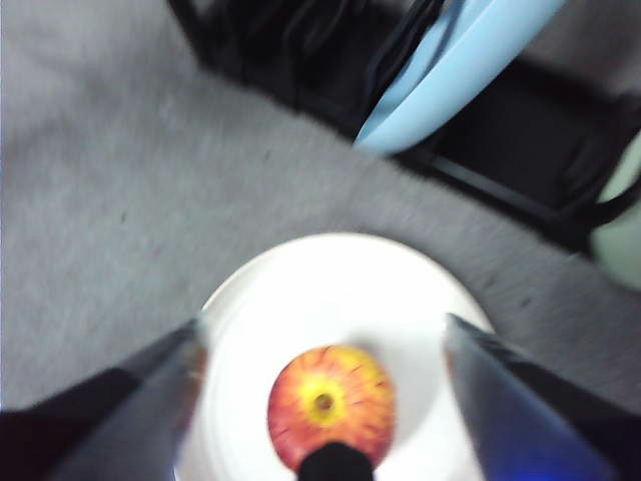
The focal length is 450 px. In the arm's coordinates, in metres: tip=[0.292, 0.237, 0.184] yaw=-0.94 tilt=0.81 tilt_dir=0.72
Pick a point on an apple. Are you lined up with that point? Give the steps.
Apple: pixel (333, 395)
Spot straight below the gripper: (346, 376)
Offset right in the image: about -0.006 m
Offset up in the image: about -0.008 m
Image right, in the arm's axes = (cos(yaw), sin(yaw)) = (cos(-0.94), sin(-0.94)) = (0.590, -0.808)
Image up, in the arm's axes = (-sin(yaw), cos(yaw)) = (0.808, 0.590)
Move = offset right * image right + offset up * image up = -0.006 * (0.590, -0.808) + (-0.008) * (0.808, 0.590) = (-0.010, 0.000) m
Target = tip + move = (0.292, 0.237) + (-0.010, 0.000) = (0.282, 0.237) m
Distance to move = sqrt((-0.010)^2 + 0.000^2) = 0.010 m
Lined up (within 0.02 m)? 0.010 < 0.02, so yes
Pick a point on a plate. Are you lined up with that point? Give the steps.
Plate: pixel (368, 293)
Spot straight below the gripper: (346, 376)
Offset right in the image: about 0.013 m
Offset up in the image: about 0.061 m
Image right, in the arm's axes = (cos(yaw), sin(yaw)) = (cos(-0.94), sin(-0.94)) = (0.590, -0.808)
Image up, in the arm's axes = (-sin(yaw), cos(yaw)) = (0.808, 0.590)
Move = offset right * image right + offset up * image up = 0.013 * (0.590, -0.808) + 0.061 * (0.808, 0.590) = (0.057, 0.025) m
Target = tip + move = (0.292, 0.237) + (0.057, 0.025) = (0.349, 0.262) m
Distance to move = sqrt(0.057^2 + 0.025^2) = 0.062 m
Lined up (within 0.02 m)? 0.062 >= 0.02, so no
